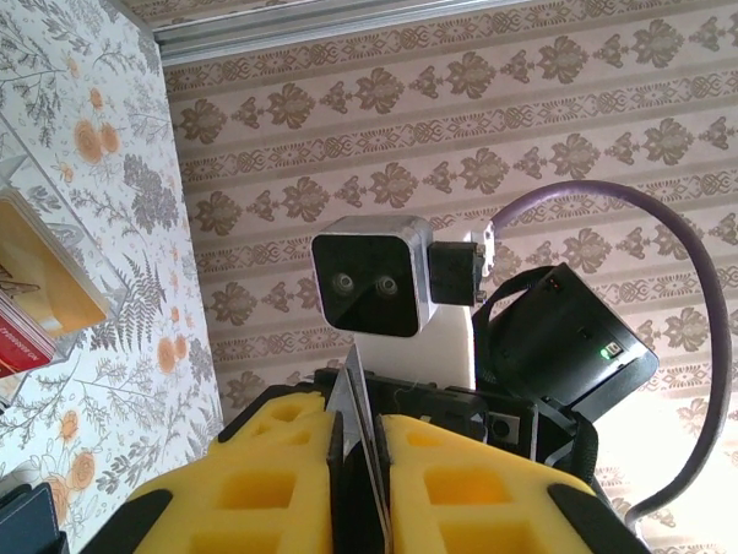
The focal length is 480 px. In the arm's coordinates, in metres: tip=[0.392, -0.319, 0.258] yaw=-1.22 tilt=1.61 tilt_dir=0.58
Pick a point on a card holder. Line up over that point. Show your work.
Card holder: at (9, 523)
Going straight down, the gripper lands: left of the image
Offset right in the image ≈ 0.111 m
Offset up in the image ≈ 0.148 m
Image right, in the arm's axes = (cos(yaw), sin(yaw)) = (cos(-1.22), sin(-1.22)) = (0.344, -0.939)
Image up, in the arm's axes = (-sin(yaw), cos(yaw)) = (0.939, 0.344)
Move = offset right · image right + offset up · image up = 0.111 · (0.344, -0.939) + 0.148 · (0.939, 0.344) = (0.177, -0.053) m
Target = tip + move = (0.392, -0.319) + (0.177, -0.053) = (0.569, -0.372) m
Distance to move = √(0.177² + (-0.053)²) = 0.185 m
Already lined up (within 0.02 m)? 0.185 ≥ 0.02, so no
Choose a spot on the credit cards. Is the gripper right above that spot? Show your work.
Credit cards: at (9, 291)
Going straight down, the gripper lands: left of the image
Offset right in the image ≈ -0.024 m (as if seen from straight overhead; perspective puts the point's pixel right of the landing spot)
Offset up in the image ≈ 0.136 m
Image right, in the arm's axes = (cos(yaw), sin(yaw)) = (cos(-1.22), sin(-1.22)) = (0.344, -0.939)
Image up, in the arm's axes = (-sin(yaw), cos(yaw)) = (0.939, 0.344)
Move = offset right · image right + offset up · image up = -0.024 · (0.344, -0.939) + 0.136 · (0.939, 0.344) = (0.119, 0.069) m
Target = tip + move = (0.392, -0.319) + (0.119, 0.069) = (0.511, -0.250) m
Distance to move = √(0.119² + 0.069²) = 0.138 m
Lined up (within 0.02 m)? 0.138 ≥ 0.02, so no
